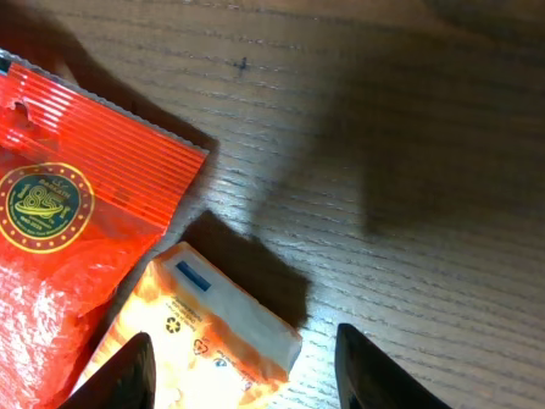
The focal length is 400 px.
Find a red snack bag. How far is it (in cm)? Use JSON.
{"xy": [23, 205], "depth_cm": 11.5}
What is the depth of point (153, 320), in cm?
11.4
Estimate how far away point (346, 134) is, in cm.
11.2
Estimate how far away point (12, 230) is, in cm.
11.4
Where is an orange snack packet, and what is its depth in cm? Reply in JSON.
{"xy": [227, 347], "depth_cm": 10.8}
